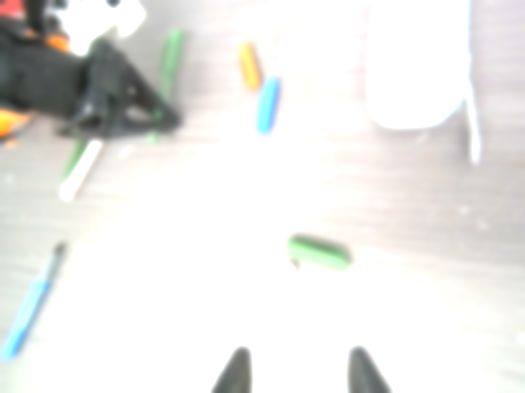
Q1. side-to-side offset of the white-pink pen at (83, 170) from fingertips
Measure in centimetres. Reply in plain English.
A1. Centering the tool tip on the white-pink pen at (83, 170) calls for a sideways translation of 26.6 centimetres left.

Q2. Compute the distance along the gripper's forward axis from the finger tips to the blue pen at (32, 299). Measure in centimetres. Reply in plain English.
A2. The gripper's remaining advance to be level with the blue pen at (32, 299) is 18.5 centimetres.

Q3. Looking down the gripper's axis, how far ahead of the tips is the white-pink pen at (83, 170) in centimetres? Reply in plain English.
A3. Counting only the direction the gripper points, the white-pink pen at (83, 170) is ahead of the jaw tips by 28.1 centimetres.

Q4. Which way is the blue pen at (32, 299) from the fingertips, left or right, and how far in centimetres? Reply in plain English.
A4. The lateral offset of the blue pen at (32, 299) from the gripper fingertips is 29.6 centimetres left.

